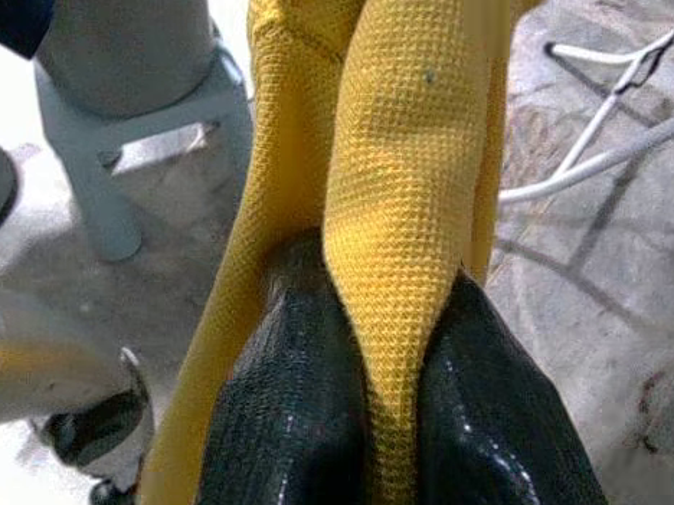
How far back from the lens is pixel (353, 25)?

Looks like 83 mm.

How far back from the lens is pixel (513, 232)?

Looks like 1001 mm.

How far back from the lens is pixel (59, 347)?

Looks like 407 mm.

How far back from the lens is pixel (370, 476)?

Looks like 62 mm.

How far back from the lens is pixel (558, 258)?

Looks like 977 mm.

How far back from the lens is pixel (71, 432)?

Looks like 473 mm.

